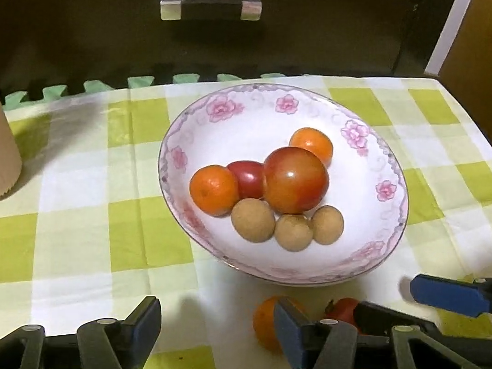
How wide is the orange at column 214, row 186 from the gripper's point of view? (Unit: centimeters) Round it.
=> 3 centimeters.
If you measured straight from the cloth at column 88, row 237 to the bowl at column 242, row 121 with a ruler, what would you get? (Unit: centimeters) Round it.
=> 15 centimeters.
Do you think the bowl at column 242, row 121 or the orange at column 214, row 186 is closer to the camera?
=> The orange.
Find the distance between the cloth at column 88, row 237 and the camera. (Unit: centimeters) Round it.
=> 23 centimeters.
